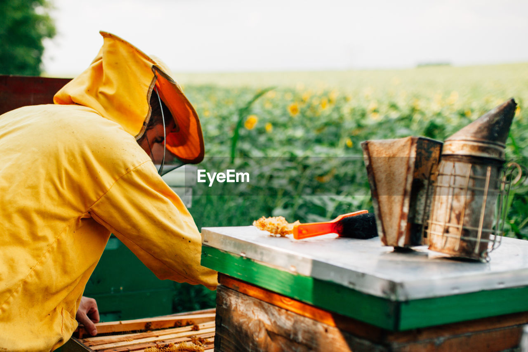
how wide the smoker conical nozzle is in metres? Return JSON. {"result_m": 0.08}
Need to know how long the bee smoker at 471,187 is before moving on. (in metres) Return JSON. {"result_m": 0.27}
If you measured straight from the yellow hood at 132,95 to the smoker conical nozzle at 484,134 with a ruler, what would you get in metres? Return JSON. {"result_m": 0.91}
